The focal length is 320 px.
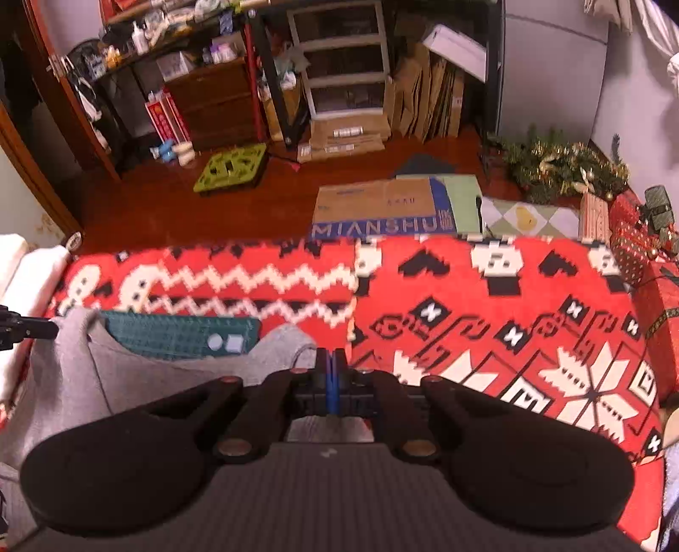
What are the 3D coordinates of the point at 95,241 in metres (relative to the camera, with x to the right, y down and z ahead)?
(-1.229, -0.208, 1.319)

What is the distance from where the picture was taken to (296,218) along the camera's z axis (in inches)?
42.87

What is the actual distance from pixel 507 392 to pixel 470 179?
1054mm

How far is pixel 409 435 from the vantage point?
6.0 cm

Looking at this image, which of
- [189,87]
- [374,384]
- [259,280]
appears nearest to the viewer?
[374,384]

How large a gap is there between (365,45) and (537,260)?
4.834 ft

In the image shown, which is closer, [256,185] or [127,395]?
[127,395]

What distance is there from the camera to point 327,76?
136.4 centimetres

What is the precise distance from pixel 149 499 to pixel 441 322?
0.720 feet

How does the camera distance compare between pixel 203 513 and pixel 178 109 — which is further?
pixel 178 109

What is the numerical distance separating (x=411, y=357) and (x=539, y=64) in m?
1.313

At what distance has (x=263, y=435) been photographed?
0.198 ft

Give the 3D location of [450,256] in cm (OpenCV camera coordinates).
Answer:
(10.5, -2.2, 25.9)

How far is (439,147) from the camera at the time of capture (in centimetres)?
122.6

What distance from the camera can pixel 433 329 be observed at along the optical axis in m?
0.223

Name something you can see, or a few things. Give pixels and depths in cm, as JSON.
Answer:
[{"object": "shirt", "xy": [127, 374], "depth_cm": 22.8}, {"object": "cardboard box", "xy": [382, 208], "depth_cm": 102.3}]

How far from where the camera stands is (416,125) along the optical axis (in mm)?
1275

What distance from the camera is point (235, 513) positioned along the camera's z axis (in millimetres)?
38
